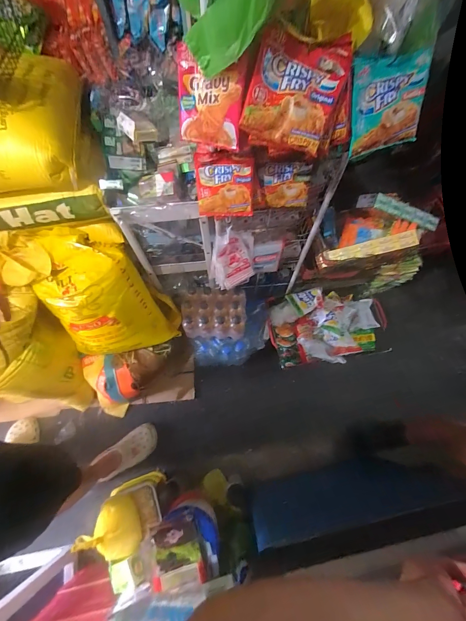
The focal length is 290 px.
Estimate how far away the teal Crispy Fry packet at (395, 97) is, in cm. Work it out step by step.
Opposite edges: (359, 56), (359, 158)
Real size ≈ 17.3 cm
Size in the image = 158 - 56 = 102 px
Depth = focal length × real size / size in the image = 290 × 17.3 / 102 = 49.2 cm
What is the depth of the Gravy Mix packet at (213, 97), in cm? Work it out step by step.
Opposite edges: (184, 43), (184, 141)
Real size ≈ 15.3 cm
Size in the image = 141 - 43 = 98 px
Depth = focal length × real size / size in the image = 290 × 15.3 / 98 = 45.3 cm
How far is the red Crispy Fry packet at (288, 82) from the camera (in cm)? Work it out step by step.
Opposite edges: (304, 37), (272, 155)
Real size ≈ 18.3 cm
Size in the image = √((304 - 272)² + (155 - 37)²) = 122 px
Depth = focal length × real size / size in the image = 290 × 18.3 / 122 = 43.5 cm
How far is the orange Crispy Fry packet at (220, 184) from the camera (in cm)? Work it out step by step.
Opposite edges: (223, 152), (223, 217)
Real size ≈ 13.7 cm
Size in the image = 217 - 152 = 65 px
Depth = focal length × real size / size in the image = 290 × 13.7 / 65 = 61.1 cm
